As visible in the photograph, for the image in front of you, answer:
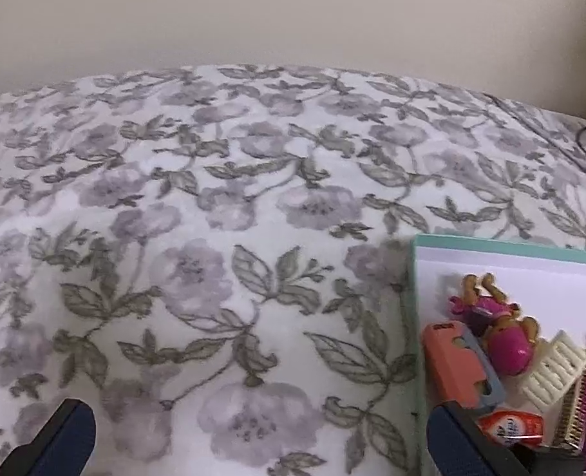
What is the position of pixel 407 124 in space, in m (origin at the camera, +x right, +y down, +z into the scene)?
(0.139, -0.139, 0.454)

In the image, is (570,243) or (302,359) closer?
(302,359)

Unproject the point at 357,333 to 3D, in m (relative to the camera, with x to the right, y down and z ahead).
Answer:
(0.047, 0.068, 0.279)

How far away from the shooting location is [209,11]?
1.685ft

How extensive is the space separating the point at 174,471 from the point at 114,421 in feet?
0.185

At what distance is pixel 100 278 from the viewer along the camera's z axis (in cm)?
30.8

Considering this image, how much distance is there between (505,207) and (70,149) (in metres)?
0.505

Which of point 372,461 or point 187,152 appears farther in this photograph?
point 187,152

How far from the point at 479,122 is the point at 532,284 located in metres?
0.259

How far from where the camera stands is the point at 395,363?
0.864 ft

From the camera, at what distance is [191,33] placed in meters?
0.537

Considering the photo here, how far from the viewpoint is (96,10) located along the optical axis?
0.512 m

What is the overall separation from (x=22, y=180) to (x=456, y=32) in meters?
0.623

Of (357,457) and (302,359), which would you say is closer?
(357,457)

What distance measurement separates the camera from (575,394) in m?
0.222

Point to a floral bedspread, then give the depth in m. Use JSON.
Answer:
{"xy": [196, 299], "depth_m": 0.295}

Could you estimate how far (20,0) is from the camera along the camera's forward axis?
19.02 inches

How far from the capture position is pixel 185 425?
23.1 cm
